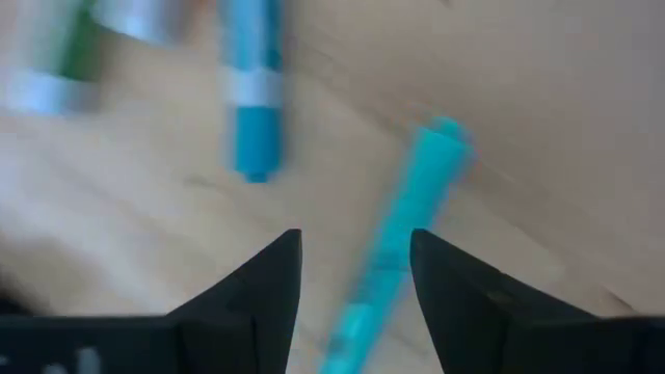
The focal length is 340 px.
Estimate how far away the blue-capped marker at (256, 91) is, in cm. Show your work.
True size ≈ 1.9 cm
Edge pixels: (230, 91), (281, 91)
Apparent size = 281 − 230 = 51 px
Depth = focal length × true size / apparent size = 340 × 1.9 / 51 = 12.7 cm
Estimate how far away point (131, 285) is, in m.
0.160
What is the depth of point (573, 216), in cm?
11.8
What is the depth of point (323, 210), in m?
0.133
